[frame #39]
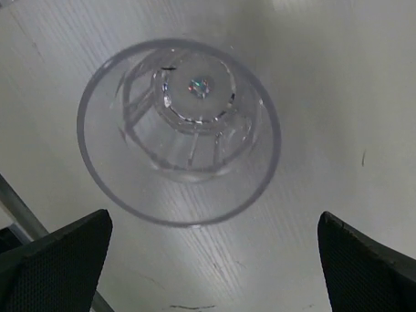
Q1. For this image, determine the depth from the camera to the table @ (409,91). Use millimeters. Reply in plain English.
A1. The range from the camera to the table @ (409,91) is 215 mm.

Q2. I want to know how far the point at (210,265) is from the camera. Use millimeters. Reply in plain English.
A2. Seen from the camera, the point at (210,265) lies at a depth of 289 mm.

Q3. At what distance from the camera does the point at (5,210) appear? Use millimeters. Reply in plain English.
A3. Measured from the camera, the point at (5,210) is 273 mm away.

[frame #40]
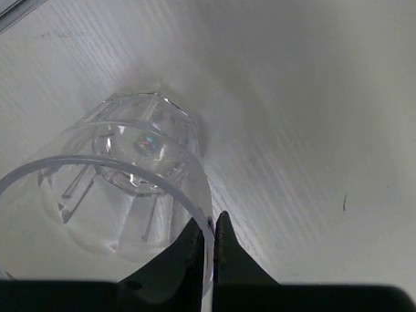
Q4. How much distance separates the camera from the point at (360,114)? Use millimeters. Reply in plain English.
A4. The point at (360,114) sits 185 mm from the camera.

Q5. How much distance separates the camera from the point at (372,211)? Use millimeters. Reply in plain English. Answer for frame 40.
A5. The point at (372,211) sits 213 mm from the camera.

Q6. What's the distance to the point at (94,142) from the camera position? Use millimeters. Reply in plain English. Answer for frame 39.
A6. The distance between the lens and the point at (94,142) is 248 mm.

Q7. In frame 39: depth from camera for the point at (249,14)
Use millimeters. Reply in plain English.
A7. The point at (249,14) appears at a camera distance of 205 mm.

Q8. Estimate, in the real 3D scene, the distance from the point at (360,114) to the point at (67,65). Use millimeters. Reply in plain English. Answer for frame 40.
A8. As the crow flies, the point at (360,114) to the point at (67,65) is 154 mm.

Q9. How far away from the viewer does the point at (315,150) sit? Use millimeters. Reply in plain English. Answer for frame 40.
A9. The camera sees the point at (315,150) at a depth of 198 mm.

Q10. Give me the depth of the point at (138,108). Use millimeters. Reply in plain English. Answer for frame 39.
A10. The camera is separated from the point at (138,108) by 235 mm.

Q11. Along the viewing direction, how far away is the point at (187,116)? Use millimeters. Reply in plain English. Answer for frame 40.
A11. The camera is separated from the point at (187,116) by 195 mm.

